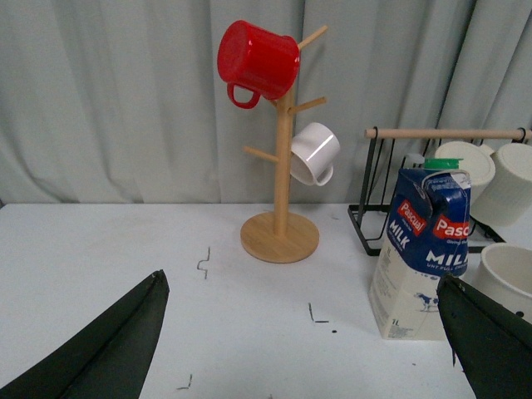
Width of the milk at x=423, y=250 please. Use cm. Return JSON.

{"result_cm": 9.0}

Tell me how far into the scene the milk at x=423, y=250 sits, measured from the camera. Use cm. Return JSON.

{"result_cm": 30.4}

